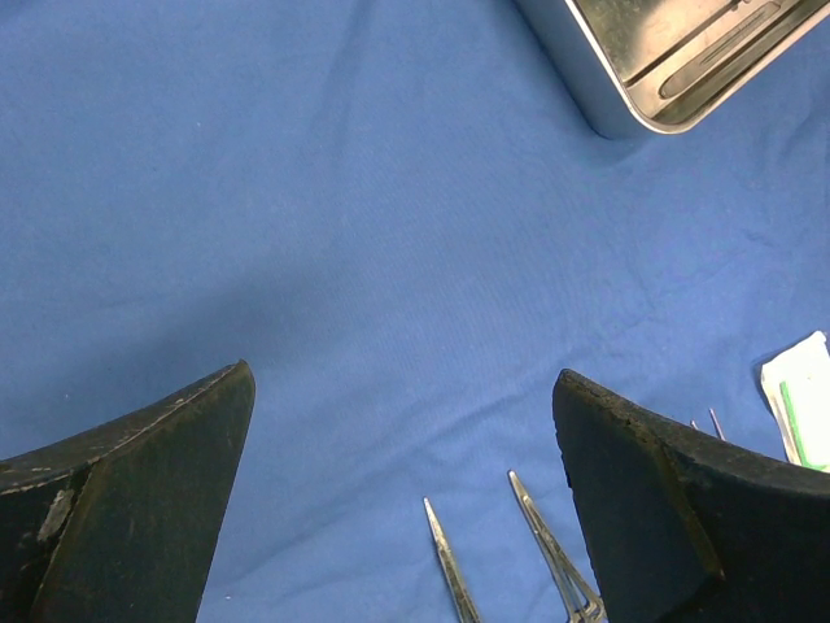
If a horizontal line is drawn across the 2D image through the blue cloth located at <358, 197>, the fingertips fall below it.
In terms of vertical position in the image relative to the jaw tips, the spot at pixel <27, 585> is further down.
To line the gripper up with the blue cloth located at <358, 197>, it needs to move 1.0 inches to the left.
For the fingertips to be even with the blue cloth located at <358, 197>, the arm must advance 5.6 inches.
